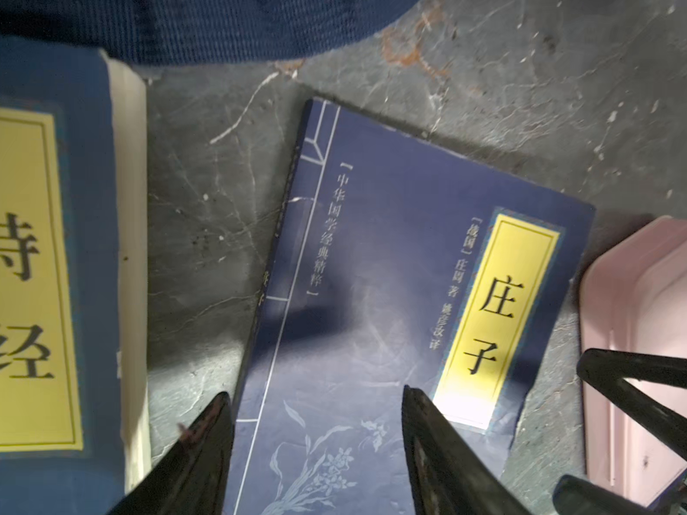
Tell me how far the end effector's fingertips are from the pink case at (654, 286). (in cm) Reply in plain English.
About 18.9 centimeters straight-line.
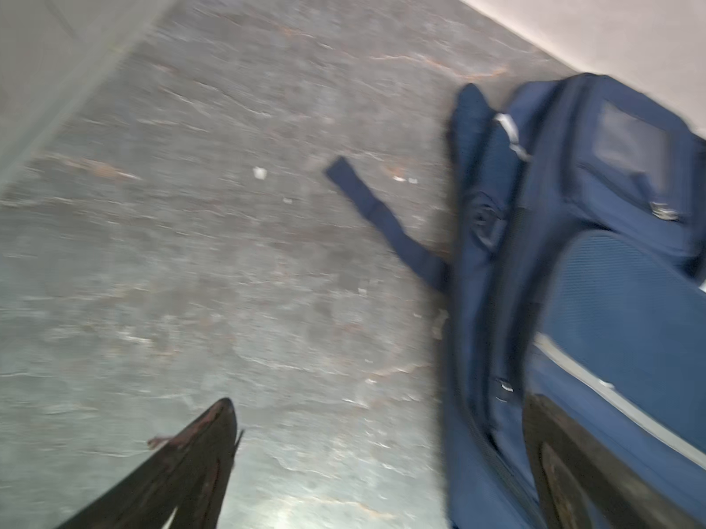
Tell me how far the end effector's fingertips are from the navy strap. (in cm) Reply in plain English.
About 19.5 centimeters straight-line.
